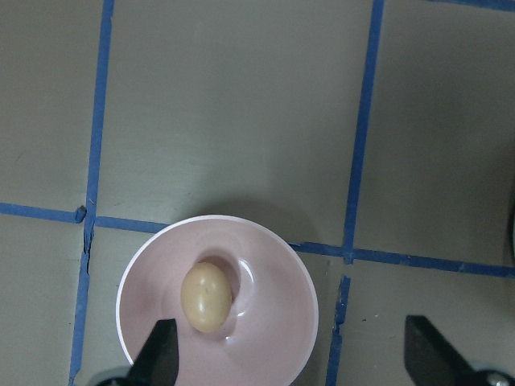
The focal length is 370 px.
Prompt: is the brown egg located at (207, 298) over 20 millimeters wide
Yes or no?
Response: Yes

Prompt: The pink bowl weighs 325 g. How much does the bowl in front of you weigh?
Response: The bowl weighs 325 g.

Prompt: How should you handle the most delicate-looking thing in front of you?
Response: Grip the egg-like object gently around its middle with light force, since it could crack if squeezed.

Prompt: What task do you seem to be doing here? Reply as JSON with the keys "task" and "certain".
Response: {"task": "picking up or placing an egg-shaped object in a bowl", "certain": false}

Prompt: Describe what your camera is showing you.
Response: A pale pink bowl holding a tan, egg-shaped object sits on a grey surface marked with blue lines, with dark gripper fingers at the bottom edge and part of a dark object at the right edge.

